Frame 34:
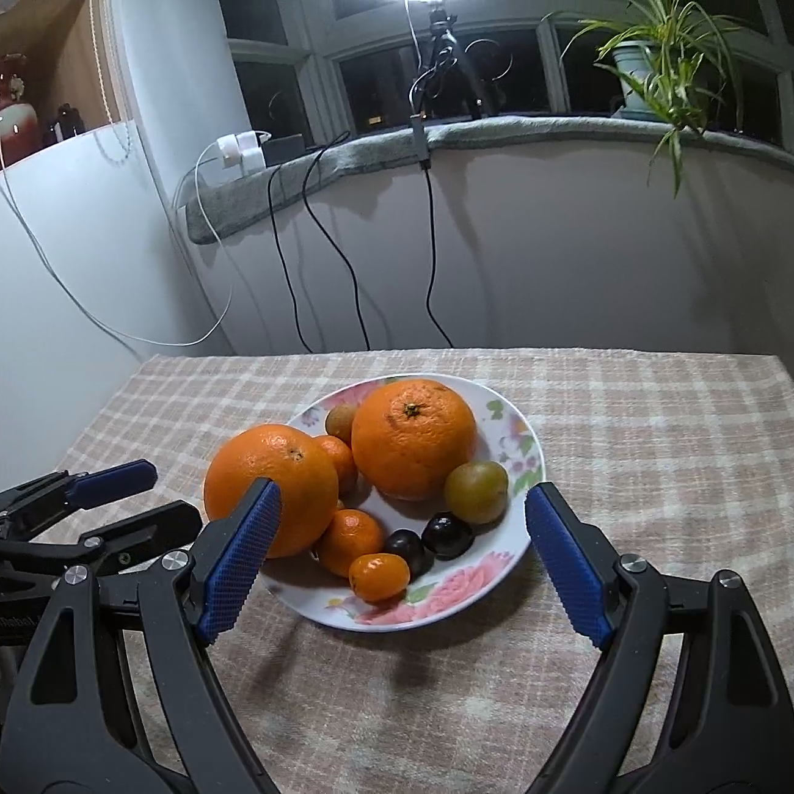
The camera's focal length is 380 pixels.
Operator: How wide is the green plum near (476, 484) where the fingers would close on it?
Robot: Somewhere near 1.3 inches.
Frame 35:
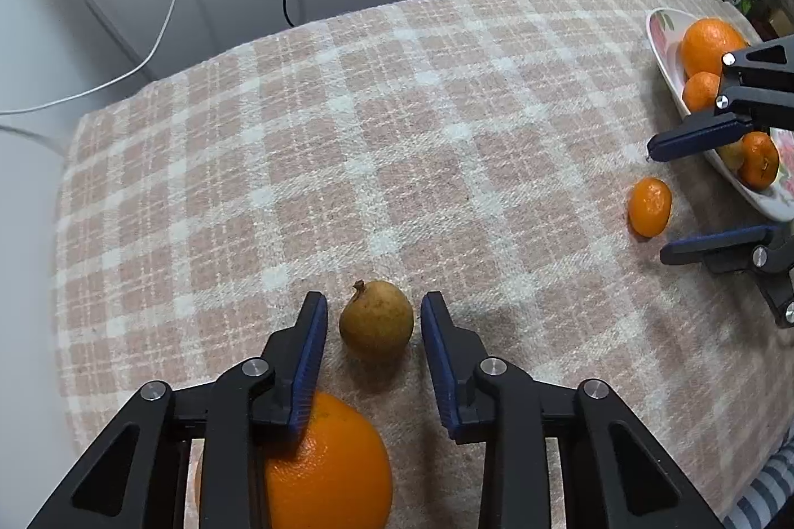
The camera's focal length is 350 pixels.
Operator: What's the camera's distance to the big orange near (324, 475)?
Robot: Roughly 2.7 inches.
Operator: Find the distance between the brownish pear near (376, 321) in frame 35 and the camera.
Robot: The depth is 4.4 inches.
